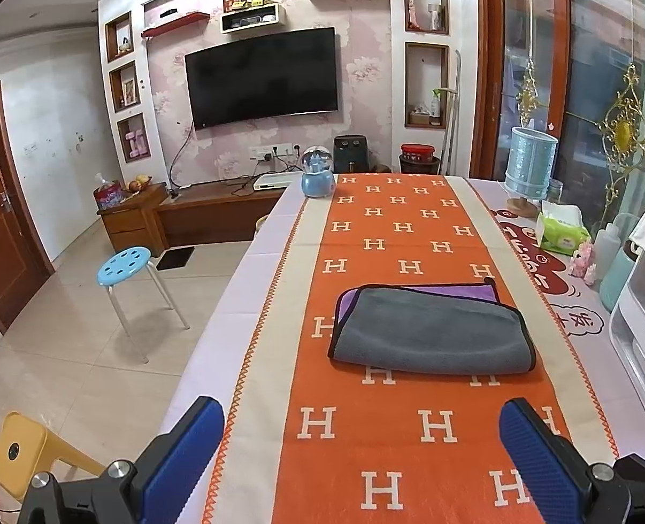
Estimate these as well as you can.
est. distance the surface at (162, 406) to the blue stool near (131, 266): 656mm
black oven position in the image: not in view
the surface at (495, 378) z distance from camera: 392mm
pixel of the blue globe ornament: (319, 180)
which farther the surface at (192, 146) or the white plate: not in view
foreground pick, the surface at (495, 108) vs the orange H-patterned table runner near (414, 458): the orange H-patterned table runner near (414, 458)
